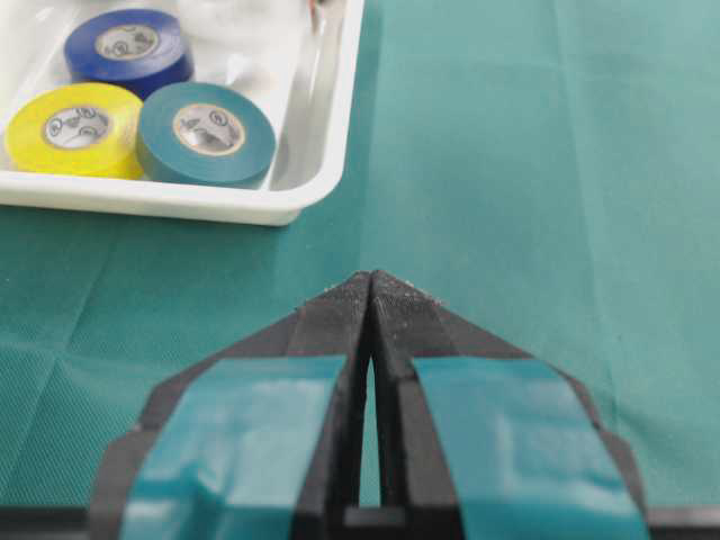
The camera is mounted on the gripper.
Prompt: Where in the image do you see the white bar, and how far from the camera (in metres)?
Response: I can't find the white bar in this picture.

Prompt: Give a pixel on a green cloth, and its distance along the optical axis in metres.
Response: (530, 146), 0.38 m

